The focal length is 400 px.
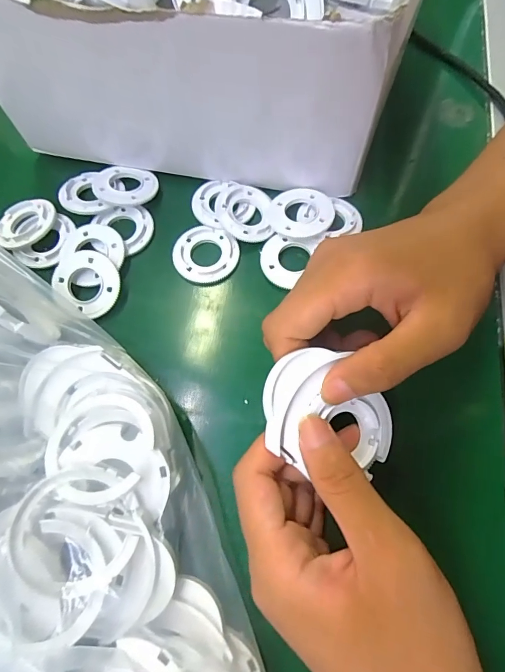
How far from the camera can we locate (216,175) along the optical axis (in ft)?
0.95

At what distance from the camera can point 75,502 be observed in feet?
0.56

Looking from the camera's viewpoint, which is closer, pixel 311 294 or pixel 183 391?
pixel 311 294

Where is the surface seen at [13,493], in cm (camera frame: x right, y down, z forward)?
(-10.9, 7.2, 18.2)

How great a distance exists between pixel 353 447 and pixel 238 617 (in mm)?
104

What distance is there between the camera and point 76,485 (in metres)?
0.17

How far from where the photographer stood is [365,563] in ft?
0.44

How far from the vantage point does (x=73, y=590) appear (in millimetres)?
152

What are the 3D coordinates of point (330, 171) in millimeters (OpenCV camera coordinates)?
(53, -110, 266)

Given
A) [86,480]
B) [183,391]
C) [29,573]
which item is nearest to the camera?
[29,573]

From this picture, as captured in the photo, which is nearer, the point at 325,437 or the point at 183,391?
the point at 325,437

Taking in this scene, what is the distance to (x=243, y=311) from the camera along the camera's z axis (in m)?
0.25

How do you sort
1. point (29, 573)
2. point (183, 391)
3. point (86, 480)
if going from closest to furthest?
point (29, 573)
point (86, 480)
point (183, 391)

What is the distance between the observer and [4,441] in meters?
0.18

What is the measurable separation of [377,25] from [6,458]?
254 millimetres

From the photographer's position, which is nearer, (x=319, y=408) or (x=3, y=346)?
(x=319, y=408)

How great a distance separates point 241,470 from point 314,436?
34mm

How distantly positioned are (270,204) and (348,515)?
0.20 metres

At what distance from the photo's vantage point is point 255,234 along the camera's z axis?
0.873 feet

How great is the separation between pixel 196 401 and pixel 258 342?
0.05m

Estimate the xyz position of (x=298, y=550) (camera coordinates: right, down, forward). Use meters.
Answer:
(0.017, 0.080, 0.145)

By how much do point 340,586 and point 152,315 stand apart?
186 mm

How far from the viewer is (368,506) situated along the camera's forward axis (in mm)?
143
